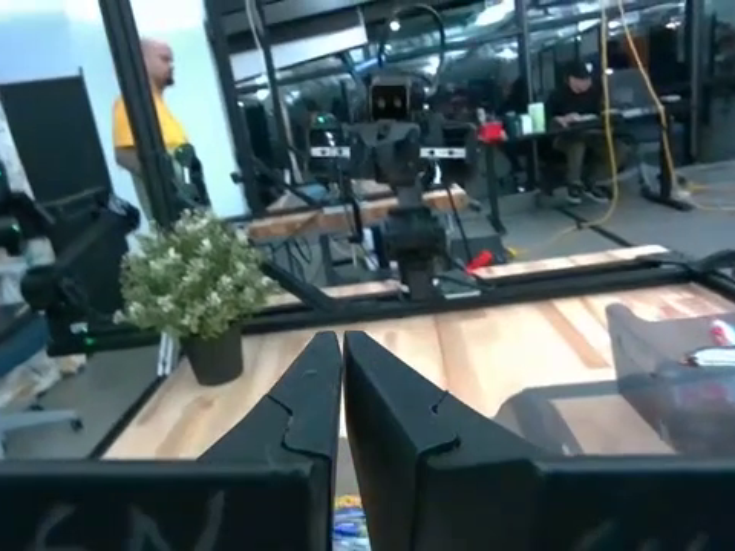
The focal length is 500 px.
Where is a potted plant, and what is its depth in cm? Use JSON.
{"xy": [198, 285], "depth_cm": 56.2}
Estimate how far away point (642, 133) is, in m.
4.207
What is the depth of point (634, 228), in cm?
356.8
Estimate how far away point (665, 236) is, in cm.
330.2
